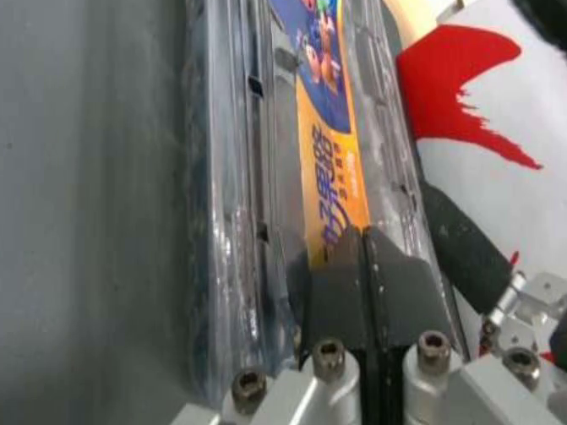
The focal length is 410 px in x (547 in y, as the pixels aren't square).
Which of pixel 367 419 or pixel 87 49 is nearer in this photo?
pixel 367 419

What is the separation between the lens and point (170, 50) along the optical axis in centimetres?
14.9

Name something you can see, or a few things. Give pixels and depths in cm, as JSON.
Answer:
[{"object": "bag", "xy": [565, 166], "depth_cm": 25.5}]

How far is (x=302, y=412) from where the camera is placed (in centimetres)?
8.1

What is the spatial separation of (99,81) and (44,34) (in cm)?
1.5

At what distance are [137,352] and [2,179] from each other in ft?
0.135

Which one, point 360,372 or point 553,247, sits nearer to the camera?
point 360,372

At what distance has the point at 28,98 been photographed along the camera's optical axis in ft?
0.344

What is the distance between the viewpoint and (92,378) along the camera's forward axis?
0.314ft

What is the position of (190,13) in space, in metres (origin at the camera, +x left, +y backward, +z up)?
(0.034, -0.158, 0.055)

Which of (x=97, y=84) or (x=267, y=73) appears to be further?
(x=267, y=73)

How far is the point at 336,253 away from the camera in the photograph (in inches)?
5.51

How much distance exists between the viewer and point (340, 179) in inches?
6.04

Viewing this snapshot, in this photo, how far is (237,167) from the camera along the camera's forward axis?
132 millimetres

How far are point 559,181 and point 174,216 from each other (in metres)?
0.254

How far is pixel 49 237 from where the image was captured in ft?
0.323

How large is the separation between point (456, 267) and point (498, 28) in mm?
204

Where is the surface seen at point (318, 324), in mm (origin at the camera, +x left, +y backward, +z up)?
(-10, -110, -23)
